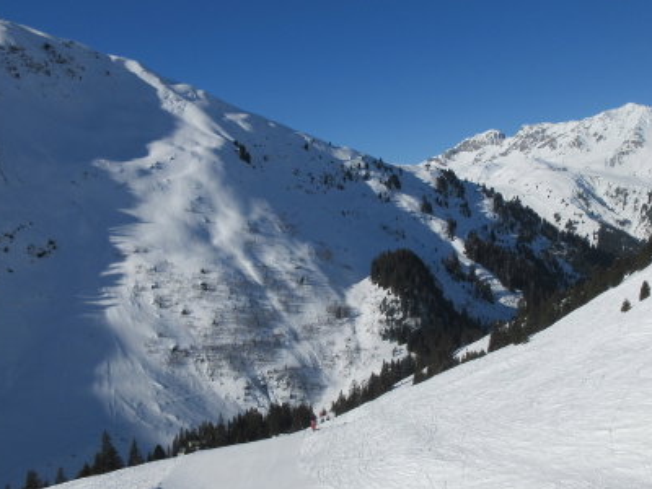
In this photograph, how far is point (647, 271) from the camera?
45523mm

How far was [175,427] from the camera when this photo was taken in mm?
73931

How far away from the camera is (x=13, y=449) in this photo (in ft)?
226

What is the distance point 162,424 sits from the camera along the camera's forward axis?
74190mm

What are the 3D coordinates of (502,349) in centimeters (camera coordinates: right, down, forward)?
(1599, 954, 4541)

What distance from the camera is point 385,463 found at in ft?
88.9

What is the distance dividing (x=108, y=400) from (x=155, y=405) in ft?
21.3

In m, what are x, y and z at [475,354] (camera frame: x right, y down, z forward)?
(16.14, 11.93, 54.49)

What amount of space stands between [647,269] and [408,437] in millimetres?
31437

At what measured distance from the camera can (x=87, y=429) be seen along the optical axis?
72.5m

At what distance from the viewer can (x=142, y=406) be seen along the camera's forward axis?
7723cm

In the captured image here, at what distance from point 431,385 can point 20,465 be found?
5531cm

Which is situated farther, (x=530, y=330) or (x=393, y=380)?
(x=393, y=380)

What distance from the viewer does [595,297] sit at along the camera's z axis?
49471 millimetres

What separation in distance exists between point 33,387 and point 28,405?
3.33 meters

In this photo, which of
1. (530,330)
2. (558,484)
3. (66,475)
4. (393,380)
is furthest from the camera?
(393,380)

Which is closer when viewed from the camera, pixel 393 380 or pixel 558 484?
pixel 558 484

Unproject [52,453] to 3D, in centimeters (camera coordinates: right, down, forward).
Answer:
(-3476, 2718, 6882)

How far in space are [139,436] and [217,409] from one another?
39.2 ft

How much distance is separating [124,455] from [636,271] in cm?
6455

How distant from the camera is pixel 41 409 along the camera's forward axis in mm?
74416

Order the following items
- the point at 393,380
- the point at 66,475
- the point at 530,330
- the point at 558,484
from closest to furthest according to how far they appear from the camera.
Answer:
1. the point at 558,484
2. the point at 530,330
3. the point at 66,475
4. the point at 393,380
